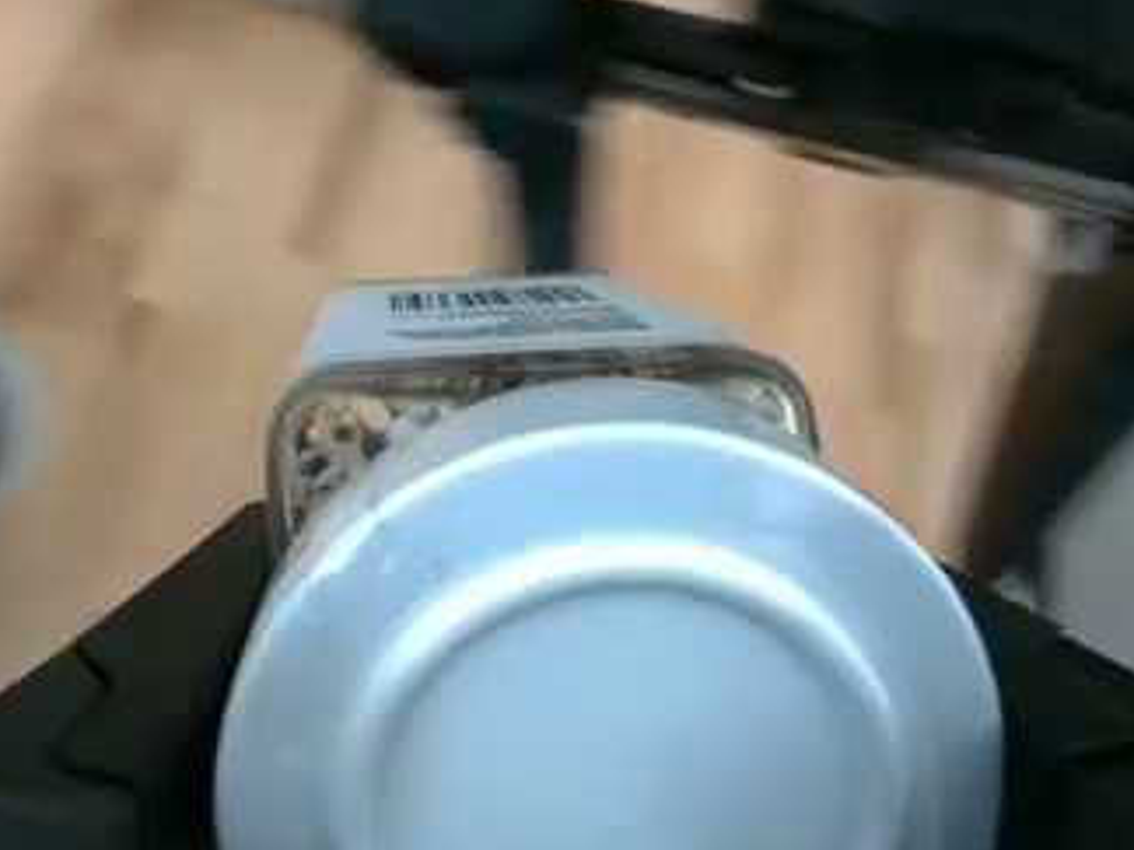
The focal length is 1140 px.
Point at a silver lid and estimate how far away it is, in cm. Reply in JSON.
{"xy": [610, 739], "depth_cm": 6.5}
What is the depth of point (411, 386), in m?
0.090
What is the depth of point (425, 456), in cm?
6.8
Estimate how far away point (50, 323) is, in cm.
39.5
